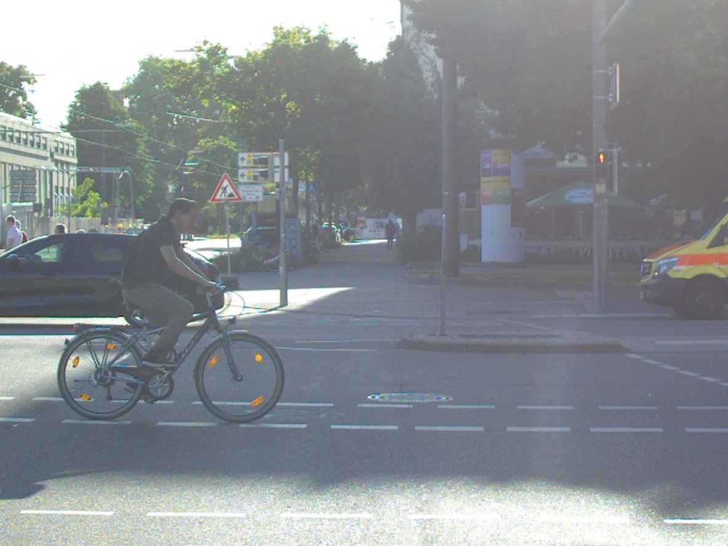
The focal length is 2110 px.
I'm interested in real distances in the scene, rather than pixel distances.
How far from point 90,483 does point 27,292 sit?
19693 mm

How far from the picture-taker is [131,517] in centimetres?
1153

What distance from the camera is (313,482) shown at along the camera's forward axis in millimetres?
13043

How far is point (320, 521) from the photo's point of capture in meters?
11.4

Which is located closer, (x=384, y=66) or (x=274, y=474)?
(x=274, y=474)

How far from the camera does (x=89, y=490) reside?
12546 millimetres

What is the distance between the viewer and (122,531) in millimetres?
10878

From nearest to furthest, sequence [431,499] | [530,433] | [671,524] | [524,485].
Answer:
[671,524], [431,499], [524,485], [530,433]

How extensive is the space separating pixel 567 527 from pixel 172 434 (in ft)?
16.9

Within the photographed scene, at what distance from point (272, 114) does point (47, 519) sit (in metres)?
68.5

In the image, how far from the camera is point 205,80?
7917cm

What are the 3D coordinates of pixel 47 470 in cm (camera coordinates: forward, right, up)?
(1351, -202, -125)

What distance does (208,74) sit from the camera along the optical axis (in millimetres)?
78706

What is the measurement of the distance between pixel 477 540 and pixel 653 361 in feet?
41.3

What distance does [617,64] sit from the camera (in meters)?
40.4

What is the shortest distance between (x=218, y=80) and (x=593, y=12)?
34839mm

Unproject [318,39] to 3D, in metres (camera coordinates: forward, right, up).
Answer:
(75.83, -1.63, 8.34)

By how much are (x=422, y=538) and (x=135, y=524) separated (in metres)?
1.54

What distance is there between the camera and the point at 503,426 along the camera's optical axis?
54.7 ft

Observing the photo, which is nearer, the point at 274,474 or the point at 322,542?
the point at 322,542

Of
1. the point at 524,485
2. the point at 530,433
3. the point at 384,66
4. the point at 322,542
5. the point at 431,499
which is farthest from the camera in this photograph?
the point at 384,66

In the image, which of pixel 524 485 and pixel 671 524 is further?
pixel 524 485

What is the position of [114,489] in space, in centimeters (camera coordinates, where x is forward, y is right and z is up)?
(1261, -149, -128)
